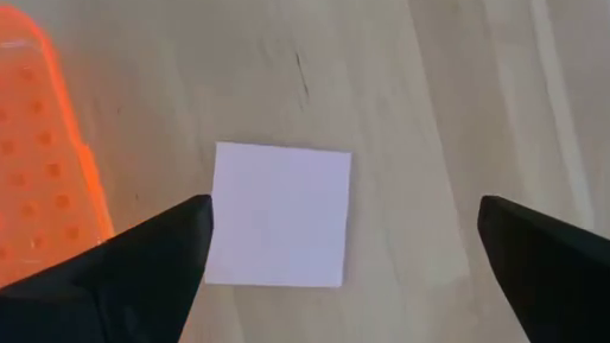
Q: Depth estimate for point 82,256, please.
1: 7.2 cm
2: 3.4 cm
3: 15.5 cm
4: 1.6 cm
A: 1
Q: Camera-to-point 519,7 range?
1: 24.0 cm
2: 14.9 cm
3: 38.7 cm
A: 1
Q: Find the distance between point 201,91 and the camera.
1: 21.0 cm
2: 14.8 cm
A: 1
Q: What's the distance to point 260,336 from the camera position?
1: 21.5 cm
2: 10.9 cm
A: 1
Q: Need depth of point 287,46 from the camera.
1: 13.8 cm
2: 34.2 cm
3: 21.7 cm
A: 3
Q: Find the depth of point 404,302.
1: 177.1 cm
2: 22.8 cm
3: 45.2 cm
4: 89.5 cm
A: 2
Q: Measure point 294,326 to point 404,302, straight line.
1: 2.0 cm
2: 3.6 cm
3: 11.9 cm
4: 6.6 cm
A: 4
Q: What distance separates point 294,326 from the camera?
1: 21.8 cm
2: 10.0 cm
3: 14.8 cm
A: 1
